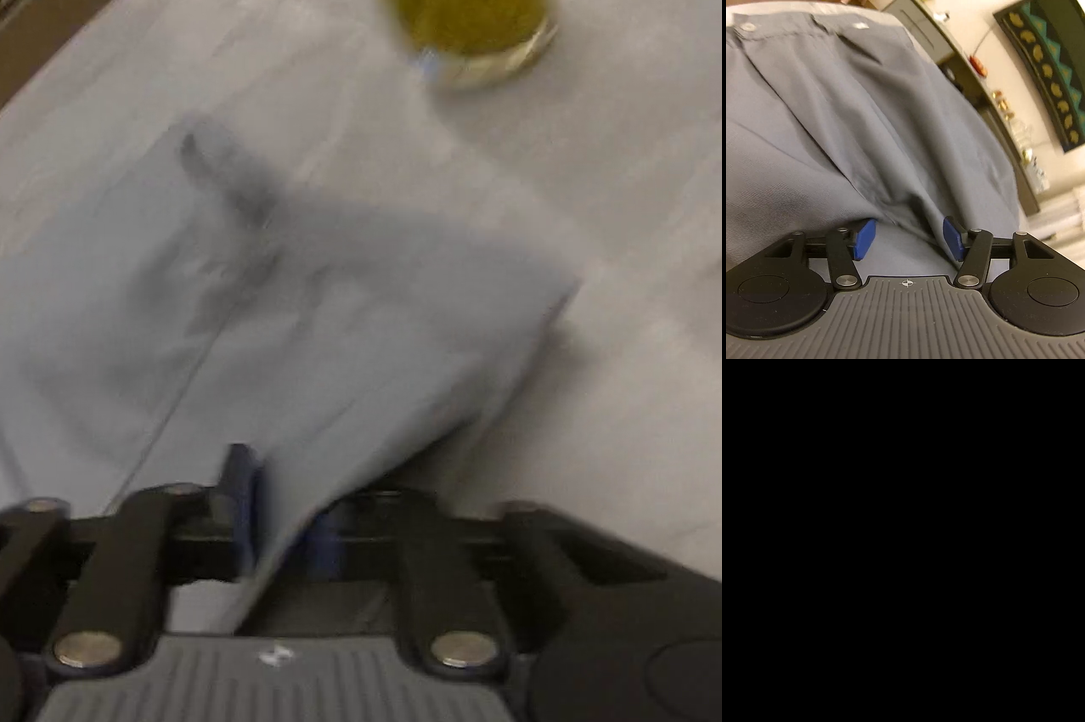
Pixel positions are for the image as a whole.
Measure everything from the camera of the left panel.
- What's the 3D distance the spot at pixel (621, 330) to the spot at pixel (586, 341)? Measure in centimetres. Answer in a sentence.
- The spot at pixel (621, 330) and the spot at pixel (586, 341) sit about 1.3 cm from each other.
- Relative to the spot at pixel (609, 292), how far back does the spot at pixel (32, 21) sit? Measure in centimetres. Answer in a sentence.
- The spot at pixel (32, 21) is more remote from the camera than the spot at pixel (609, 292) by 102.6 cm.
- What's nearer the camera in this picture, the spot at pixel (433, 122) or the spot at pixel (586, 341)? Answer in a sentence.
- Between the spot at pixel (433, 122) and the spot at pixel (586, 341), the one closer to the camera is the spot at pixel (586, 341).
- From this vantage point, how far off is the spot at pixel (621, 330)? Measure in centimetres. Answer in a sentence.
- From the lens, the spot at pixel (621, 330) is about 16.6 cm away.
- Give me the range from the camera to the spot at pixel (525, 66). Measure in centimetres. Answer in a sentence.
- The spot at pixel (525, 66) has a depth from the camera of 22.6 cm.
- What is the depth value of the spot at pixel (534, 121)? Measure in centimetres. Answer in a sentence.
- The estimated depth of the spot at pixel (534, 121) from the camera is 21.3 cm.
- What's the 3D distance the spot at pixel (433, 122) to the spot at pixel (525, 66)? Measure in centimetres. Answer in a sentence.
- Between the spot at pixel (433, 122) and the spot at pixel (525, 66), the distance is 4.4 cm.
